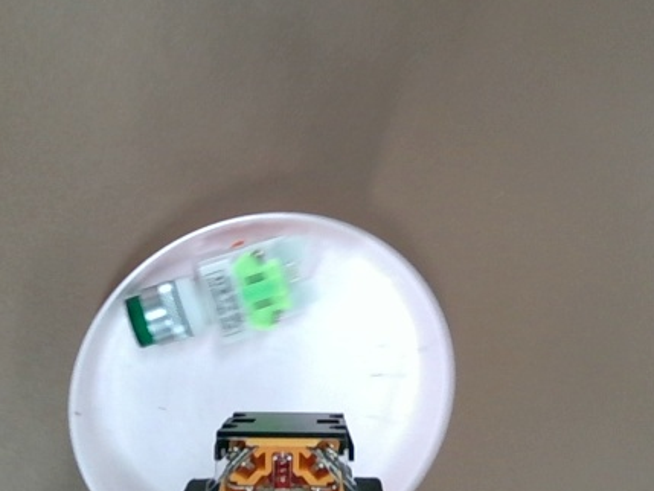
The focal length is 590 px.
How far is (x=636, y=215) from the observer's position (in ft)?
1.137

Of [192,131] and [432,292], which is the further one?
[432,292]

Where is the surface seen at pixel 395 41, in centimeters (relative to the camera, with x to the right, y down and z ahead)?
(3.3, -9.7, 29.0)

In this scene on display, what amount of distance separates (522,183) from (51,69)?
0.235m

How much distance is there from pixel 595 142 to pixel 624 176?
0.029 m

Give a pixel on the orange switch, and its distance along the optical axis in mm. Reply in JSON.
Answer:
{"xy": [282, 478], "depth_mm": 142}

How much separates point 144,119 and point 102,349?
0.104 metres

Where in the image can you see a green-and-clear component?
(226, 296)

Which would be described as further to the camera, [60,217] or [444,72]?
[444,72]

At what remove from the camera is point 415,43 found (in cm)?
29.3

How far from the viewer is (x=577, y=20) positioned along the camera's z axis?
31.6 centimetres

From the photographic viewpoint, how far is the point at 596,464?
14.56 inches

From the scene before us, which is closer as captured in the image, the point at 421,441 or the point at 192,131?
the point at 192,131

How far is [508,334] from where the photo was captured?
1.098 ft

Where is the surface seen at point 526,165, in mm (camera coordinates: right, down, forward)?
(107, -42, 320)

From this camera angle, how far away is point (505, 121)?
31.3cm

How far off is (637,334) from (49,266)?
0.335m

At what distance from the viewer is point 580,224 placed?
1.104ft

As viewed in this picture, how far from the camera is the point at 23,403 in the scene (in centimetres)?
26.6
